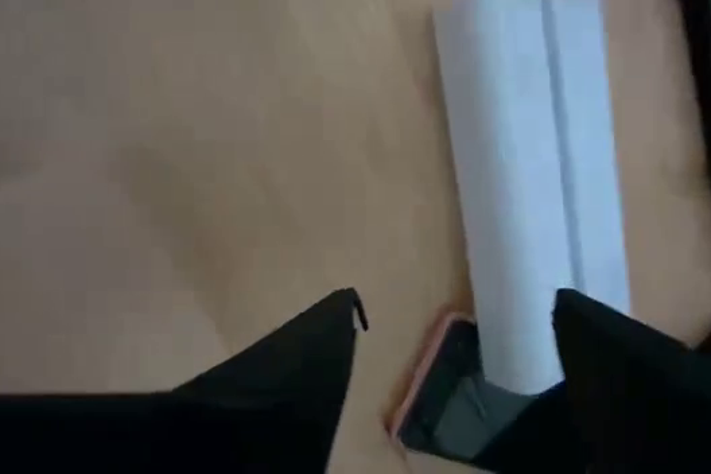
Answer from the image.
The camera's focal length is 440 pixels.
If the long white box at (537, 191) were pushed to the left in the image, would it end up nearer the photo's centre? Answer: yes
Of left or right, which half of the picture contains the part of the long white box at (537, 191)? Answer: right
